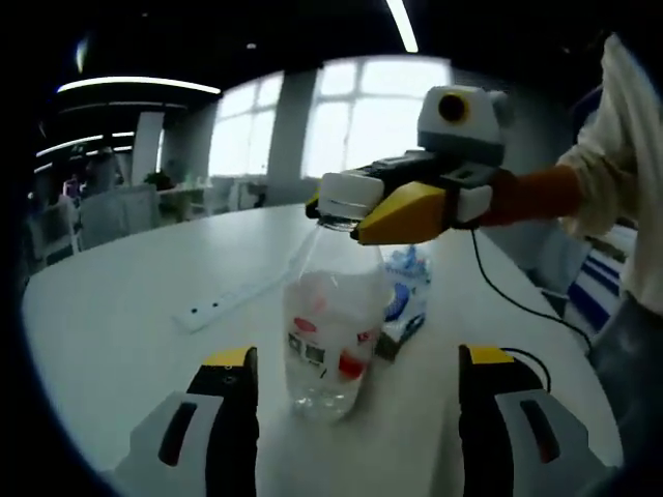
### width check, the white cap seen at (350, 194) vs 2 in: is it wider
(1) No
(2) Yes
1

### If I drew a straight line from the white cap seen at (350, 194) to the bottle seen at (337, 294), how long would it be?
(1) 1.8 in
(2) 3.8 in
1

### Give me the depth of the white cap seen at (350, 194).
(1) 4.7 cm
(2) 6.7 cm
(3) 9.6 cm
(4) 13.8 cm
3

